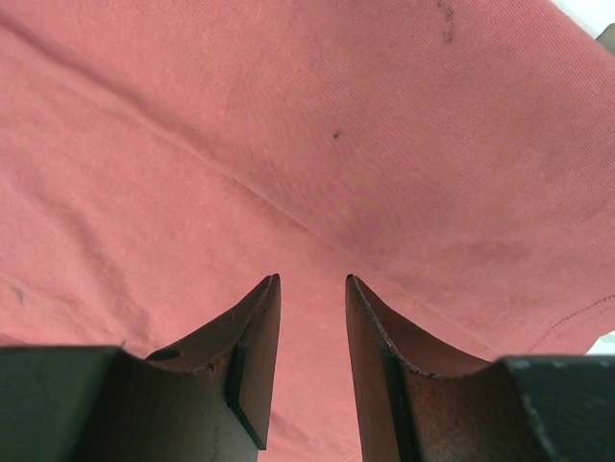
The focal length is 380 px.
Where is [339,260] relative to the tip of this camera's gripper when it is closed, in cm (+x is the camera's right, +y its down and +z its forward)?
(1.3, -0.6, 3.6)

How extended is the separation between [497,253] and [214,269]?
14.0 centimetres

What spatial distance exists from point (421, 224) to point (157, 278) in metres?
0.147

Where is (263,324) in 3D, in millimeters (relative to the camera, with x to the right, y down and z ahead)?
(-13, 23, 99)

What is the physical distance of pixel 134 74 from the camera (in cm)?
14.8

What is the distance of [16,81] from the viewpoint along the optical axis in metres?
0.157

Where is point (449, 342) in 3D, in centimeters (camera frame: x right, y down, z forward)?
(7.3, 5.8, 20.6)

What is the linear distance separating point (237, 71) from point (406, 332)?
0.367 ft

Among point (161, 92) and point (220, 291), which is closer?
point (161, 92)

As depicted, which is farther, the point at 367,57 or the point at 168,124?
the point at 168,124

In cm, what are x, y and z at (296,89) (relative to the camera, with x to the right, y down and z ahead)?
(-0.7, -5.5, 14.2)

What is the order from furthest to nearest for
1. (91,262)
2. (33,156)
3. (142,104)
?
1. (91,262)
2. (33,156)
3. (142,104)

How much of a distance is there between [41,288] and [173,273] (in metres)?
0.097

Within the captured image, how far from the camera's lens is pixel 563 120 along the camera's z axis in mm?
134

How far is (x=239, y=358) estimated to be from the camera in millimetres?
74

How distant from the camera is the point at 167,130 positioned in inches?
6.30

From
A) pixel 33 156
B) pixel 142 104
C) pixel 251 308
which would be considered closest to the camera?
pixel 251 308

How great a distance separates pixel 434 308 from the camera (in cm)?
19.4

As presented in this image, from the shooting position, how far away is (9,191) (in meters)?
0.193

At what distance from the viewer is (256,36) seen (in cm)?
13.4

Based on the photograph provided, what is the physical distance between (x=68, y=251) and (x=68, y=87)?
9.8 cm

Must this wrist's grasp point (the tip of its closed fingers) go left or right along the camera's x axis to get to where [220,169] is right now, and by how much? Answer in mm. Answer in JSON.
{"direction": "left", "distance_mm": 40}

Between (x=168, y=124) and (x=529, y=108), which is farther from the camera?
(x=168, y=124)

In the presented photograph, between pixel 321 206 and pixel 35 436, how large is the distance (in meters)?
0.146

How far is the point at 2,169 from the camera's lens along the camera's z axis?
7.30 inches

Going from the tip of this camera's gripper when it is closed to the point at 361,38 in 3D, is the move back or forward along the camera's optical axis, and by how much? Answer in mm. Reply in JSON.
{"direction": "back", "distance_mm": 20}

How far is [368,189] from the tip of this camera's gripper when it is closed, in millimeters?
47
